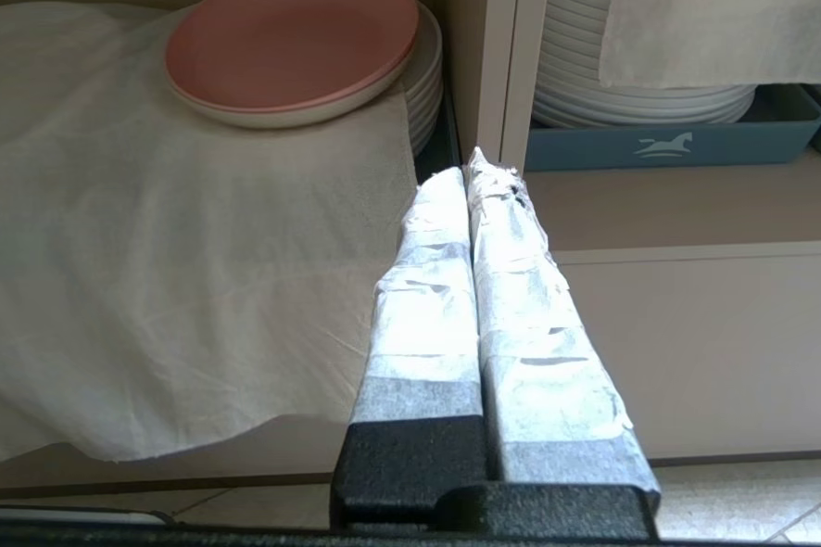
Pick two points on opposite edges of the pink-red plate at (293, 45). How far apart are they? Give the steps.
Physical span ~ 18.0 cm
Edge pixels: (167, 68), (417, 24)
Apparent span = sqrt((417 - 167)**2 + (68 - 24)**2) = 254 px
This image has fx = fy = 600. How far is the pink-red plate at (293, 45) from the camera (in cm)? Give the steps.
Depth = focal length * physical span / apparent span = 600 * 18.0 / 254 = 42.5 cm
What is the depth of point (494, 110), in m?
0.32
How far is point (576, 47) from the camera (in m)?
0.41
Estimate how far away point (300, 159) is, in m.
0.39
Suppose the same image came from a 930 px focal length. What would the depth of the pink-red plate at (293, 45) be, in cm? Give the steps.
Depth = focal length * physical span / apparent span = 930 * 18.0 / 254 = 65.9 cm
